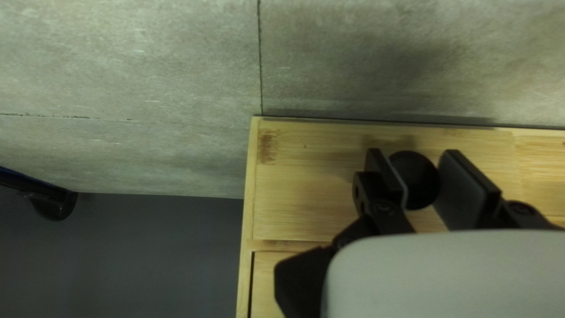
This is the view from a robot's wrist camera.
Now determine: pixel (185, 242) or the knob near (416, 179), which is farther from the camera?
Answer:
pixel (185, 242)
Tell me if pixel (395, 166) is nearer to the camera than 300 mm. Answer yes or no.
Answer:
Yes.
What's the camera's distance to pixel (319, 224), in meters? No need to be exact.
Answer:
0.17
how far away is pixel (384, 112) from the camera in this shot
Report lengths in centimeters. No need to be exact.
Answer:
20
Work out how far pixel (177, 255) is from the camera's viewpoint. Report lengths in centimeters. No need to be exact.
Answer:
52
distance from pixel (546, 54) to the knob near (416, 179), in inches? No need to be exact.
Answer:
3
